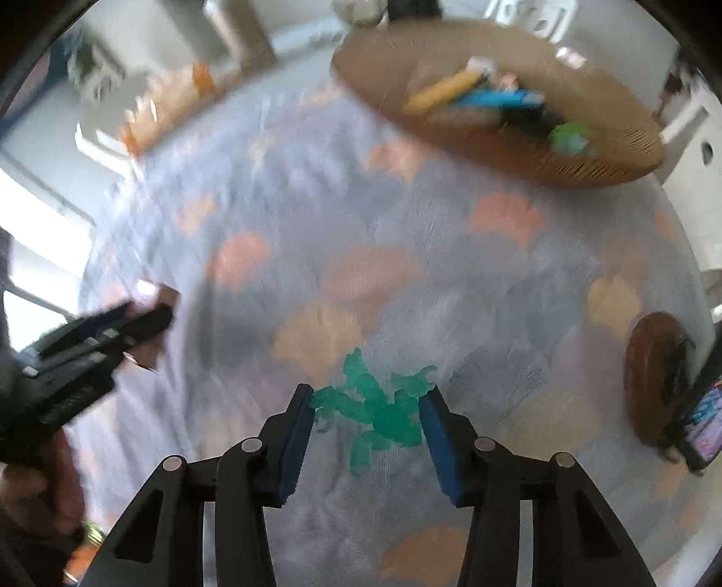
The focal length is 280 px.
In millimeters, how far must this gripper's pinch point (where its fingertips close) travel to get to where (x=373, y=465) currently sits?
40

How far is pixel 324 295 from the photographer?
0.163 metres

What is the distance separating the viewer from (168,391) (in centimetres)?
16.6

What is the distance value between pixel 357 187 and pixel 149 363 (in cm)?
18.0

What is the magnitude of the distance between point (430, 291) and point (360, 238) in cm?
5.6

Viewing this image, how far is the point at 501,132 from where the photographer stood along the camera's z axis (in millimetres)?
147

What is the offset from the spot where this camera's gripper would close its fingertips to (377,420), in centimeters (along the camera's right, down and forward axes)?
(0.5, 1.6, 0.9)

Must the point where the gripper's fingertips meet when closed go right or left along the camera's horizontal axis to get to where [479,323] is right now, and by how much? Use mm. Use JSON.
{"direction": "right", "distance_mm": 61}

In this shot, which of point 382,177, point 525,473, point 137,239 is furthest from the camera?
point 137,239

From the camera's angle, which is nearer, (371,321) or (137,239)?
(371,321)

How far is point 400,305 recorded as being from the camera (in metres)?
0.153

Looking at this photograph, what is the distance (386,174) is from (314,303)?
107 millimetres

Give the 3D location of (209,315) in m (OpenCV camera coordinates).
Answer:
(-0.110, -0.003, 0.176)

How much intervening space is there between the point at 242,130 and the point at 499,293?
1.010 feet

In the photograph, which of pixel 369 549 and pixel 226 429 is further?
pixel 226 429

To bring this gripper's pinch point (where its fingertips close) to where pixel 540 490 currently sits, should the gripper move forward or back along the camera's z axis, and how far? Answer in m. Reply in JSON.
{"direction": "back", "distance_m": 0.072}

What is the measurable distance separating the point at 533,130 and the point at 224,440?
309mm

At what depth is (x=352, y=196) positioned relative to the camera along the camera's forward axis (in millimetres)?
180

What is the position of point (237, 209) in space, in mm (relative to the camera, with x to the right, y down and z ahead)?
(-105, -91, 200)

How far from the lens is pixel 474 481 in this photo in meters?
0.062

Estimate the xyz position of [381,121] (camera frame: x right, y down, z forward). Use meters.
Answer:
(0.015, -0.175, 0.200)

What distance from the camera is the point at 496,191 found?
161mm

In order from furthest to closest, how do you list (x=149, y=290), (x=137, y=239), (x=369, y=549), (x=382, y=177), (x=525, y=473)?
(x=137, y=239)
(x=382, y=177)
(x=149, y=290)
(x=369, y=549)
(x=525, y=473)

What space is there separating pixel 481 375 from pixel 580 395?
64 mm

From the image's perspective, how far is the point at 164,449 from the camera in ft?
0.506

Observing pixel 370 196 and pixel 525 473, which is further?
pixel 370 196

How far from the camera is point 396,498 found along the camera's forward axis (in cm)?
12.4
